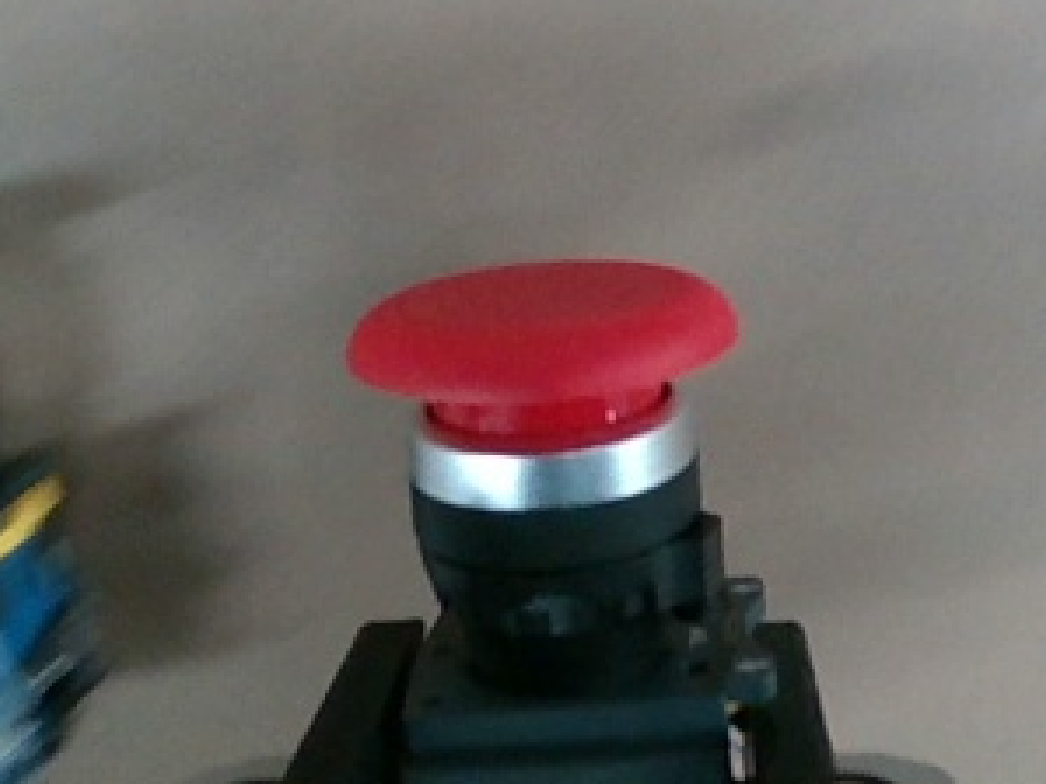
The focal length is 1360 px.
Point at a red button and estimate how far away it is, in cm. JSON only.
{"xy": [533, 358], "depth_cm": 13.1}
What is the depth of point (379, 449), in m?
0.20
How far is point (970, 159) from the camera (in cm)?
19.8
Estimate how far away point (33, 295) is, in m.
0.20
